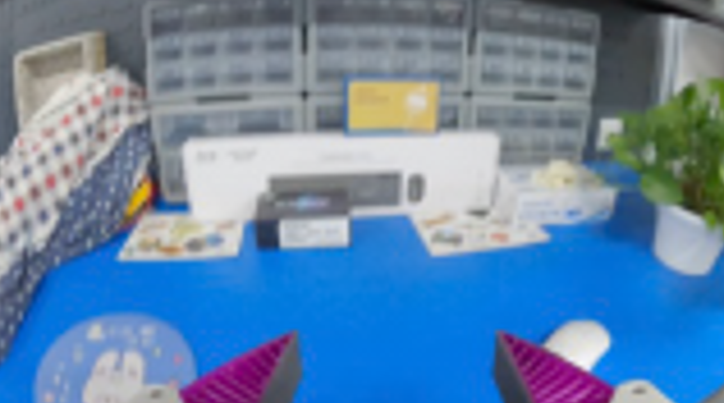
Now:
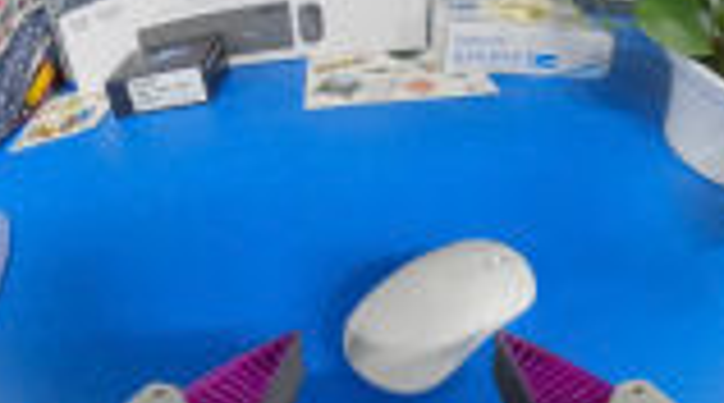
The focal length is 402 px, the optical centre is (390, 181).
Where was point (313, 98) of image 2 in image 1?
[434, 247]
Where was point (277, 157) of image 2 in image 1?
[432, 287]
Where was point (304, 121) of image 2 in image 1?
[429, 264]
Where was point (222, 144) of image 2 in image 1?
[383, 278]
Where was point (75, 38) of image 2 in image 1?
[199, 168]
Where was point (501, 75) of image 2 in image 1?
[548, 226]
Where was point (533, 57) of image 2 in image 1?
[567, 211]
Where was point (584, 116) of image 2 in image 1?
[604, 248]
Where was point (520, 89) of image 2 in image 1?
[561, 234]
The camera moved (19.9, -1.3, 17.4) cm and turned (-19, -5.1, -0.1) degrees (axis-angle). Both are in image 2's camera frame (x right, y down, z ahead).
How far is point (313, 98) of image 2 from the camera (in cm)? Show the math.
In image 1: (434, 247)
Lens distortion: small
Corrected for the turn = (434, 247) rotated by (19, 5.1, 0.1) degrees = (471, 112)
Disparity in x = 471 - 313 = 158 px
Pixels from centre = 471 - 390 = 81 px
Depth = (focal length * move right - pixels from centre * move ahead) / disparity = (402 * 19.9 - 81 * 17.4) / 158 = (7999.8 - 1409.4) / 158 = 6590.4 / 158 = 41.7 cm
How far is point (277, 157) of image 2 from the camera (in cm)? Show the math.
In image 1: (432, 287)
Lens distortion: small
Corrected for the turn = (432, 287) rotated by (19, 5.1, 0.1) degrees = (467, 152)
Disparity in x = 467 - 277 = 190 px
Pixels from centre = 467 - 390 = 77 px
Depth = (focal length * move right - pixels from centre * move ahead) / disparity = (402 * 19.9 - 77 * 17.4) / 190 = (7999.8 - 1339.8) / 190 = 6660 / 190 = 35.1 cm
